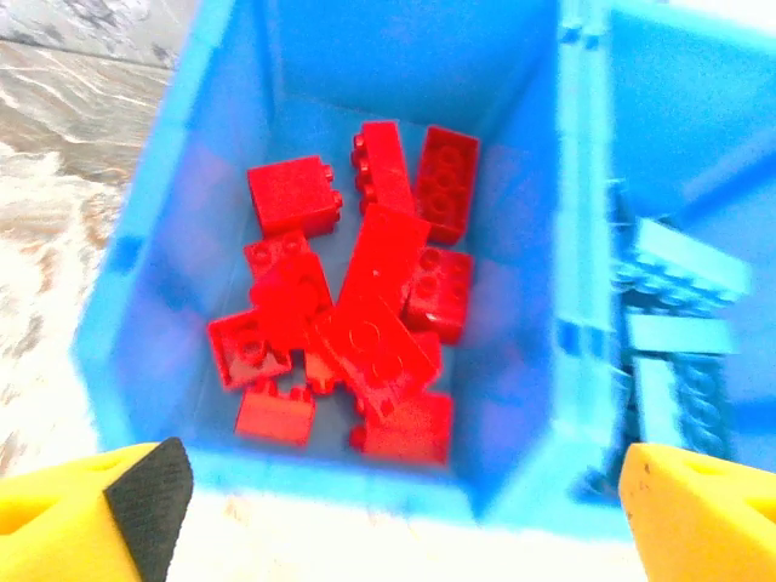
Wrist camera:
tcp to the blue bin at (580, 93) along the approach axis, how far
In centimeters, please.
13.9
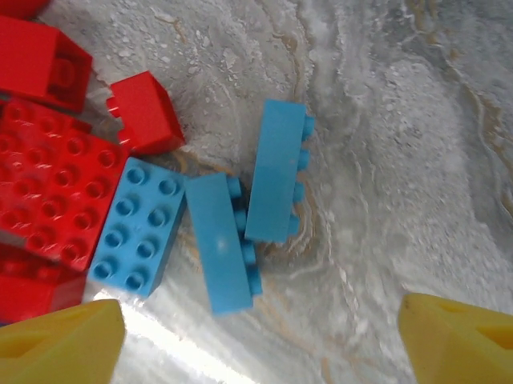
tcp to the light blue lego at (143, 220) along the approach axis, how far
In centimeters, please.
6.2
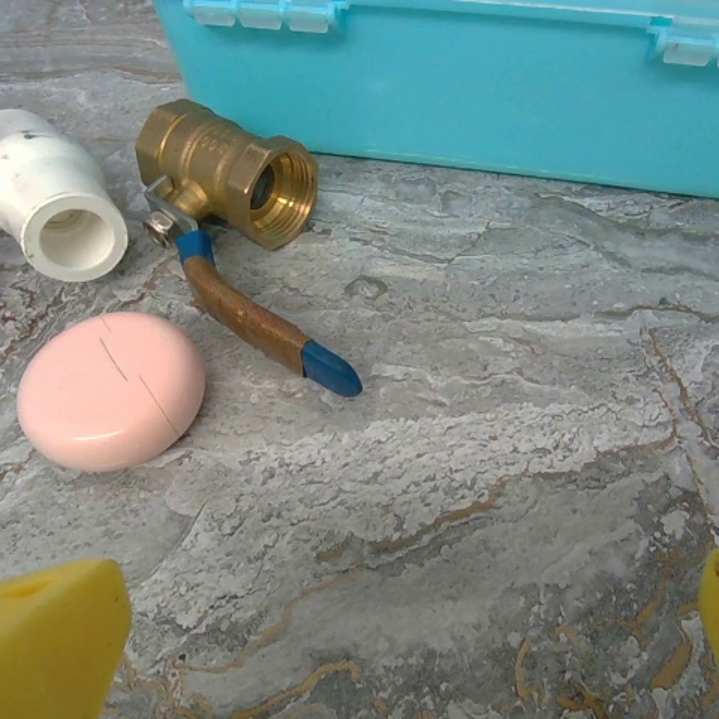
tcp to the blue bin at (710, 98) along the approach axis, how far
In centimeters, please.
14.3
